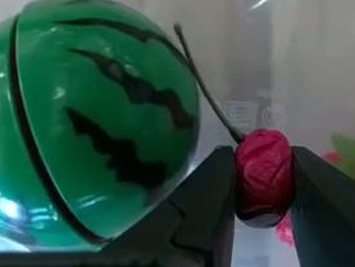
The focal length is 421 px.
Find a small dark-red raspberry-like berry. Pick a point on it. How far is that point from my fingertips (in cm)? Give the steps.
Where the fingertips would meet: at (269, 169), depth ≈ 11.0 cm
Small dark-red raspberry-like berry: at (263, 171), depth ≈ 9.4 cm
Forward = object depth - fingertip depth = 9.4 - 11.0 = -1.6 cm
Right of the fingertips ≈ -0.3 cm
Down from the fingertips ≈ -0.2 cm
Total distance = sqrt(forward^2 + right^2 + down^2) = sqrt((-1.6)^2 + (-0.3)^2 + (-0.2)^2) = 1.6 cm
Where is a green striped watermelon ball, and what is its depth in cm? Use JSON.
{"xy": [66, 122], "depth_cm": 8.0}
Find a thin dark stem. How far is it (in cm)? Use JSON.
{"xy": [217, 109], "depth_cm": 13.8}
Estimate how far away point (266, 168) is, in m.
0.09
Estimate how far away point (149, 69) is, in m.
0.09
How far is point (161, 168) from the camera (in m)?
0.09
